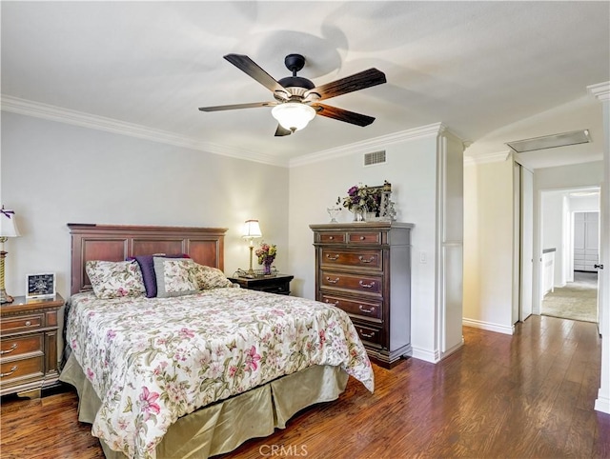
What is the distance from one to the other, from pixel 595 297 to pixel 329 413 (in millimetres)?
7447

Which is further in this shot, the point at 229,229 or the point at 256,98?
the point at 229,229

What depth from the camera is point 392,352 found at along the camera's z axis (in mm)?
3408

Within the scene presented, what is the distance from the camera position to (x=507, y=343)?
13.6 feet

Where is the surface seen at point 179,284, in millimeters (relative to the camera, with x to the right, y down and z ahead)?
(-1173, 513, 3088)

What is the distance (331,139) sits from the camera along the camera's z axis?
161 inches

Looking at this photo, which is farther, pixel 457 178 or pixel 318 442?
pixel 457 178

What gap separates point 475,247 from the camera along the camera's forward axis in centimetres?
495

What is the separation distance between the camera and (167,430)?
1.65 m

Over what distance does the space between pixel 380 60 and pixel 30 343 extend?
343cm

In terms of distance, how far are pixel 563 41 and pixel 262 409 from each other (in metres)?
3.00

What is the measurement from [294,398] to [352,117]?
2.07m

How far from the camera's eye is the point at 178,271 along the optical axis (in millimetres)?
3145

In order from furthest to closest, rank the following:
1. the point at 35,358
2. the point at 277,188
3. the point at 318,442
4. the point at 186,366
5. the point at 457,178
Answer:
the point at 277,188 → the point at 457,178 → the point at 35,358 → the point at 318,442 → the point at 186,366

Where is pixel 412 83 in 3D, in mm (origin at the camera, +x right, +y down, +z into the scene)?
(845, -1153, 2600)

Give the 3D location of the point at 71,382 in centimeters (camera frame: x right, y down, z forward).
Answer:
(-192, 125, 270)

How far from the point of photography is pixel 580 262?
35.4 ft

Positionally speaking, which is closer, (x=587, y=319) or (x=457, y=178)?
(x=457, y=178)

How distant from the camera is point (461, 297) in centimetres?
409

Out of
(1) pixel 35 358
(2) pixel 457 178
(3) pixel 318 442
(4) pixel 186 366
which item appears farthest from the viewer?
(2) pixel 457 178

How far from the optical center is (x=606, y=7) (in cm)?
174

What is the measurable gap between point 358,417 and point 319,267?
73.9 inches

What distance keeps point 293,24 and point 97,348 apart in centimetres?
226
